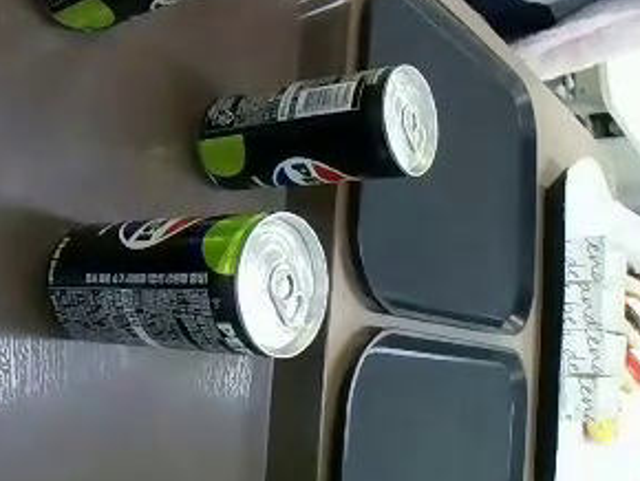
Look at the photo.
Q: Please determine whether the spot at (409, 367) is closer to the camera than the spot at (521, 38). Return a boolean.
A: true
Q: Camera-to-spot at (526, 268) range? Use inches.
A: 31.8 in
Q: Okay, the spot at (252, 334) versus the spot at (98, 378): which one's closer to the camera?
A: the spot at (252, 334)
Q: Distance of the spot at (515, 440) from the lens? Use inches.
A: 30.6 in
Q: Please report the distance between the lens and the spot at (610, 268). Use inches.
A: 34.6 in
